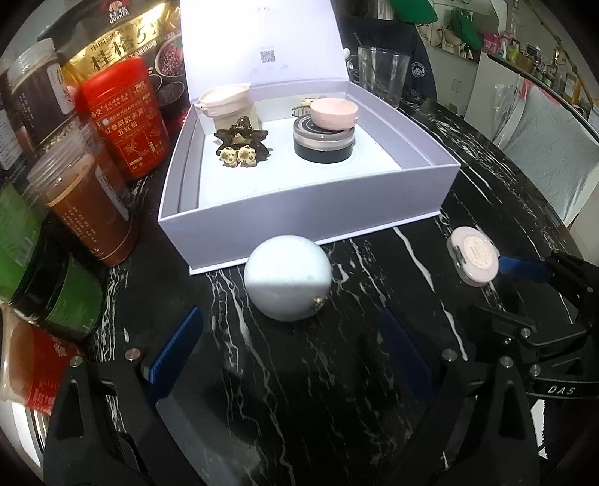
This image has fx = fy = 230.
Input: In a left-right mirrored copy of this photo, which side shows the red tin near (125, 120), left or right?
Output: right
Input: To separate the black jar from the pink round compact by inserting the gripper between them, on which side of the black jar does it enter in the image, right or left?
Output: right
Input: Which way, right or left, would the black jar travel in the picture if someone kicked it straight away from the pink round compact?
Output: left
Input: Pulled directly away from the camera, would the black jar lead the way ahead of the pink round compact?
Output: yes
